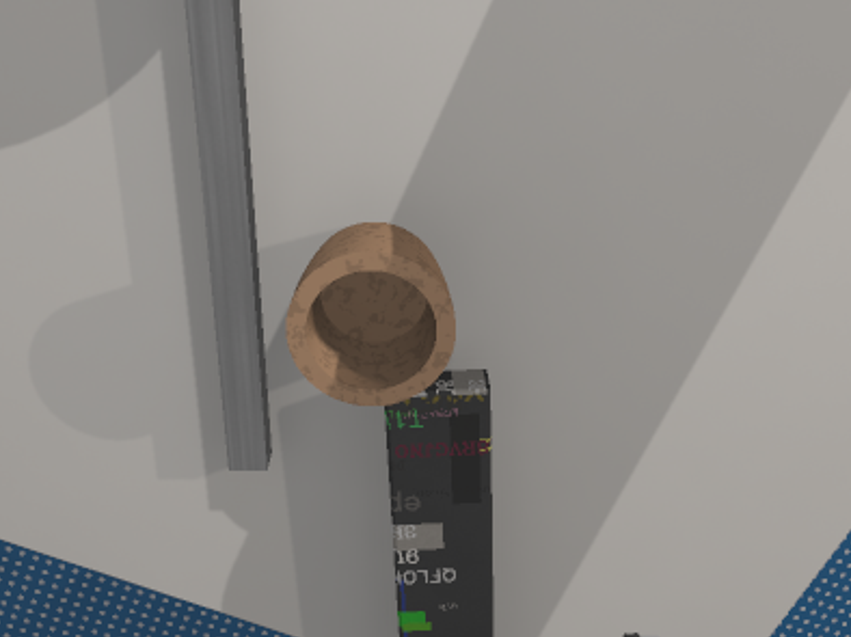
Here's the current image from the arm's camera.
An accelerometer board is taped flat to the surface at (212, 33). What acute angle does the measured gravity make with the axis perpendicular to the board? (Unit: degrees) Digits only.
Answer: 0
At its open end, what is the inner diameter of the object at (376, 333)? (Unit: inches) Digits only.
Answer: 1
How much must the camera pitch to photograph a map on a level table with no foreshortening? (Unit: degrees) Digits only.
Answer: 24
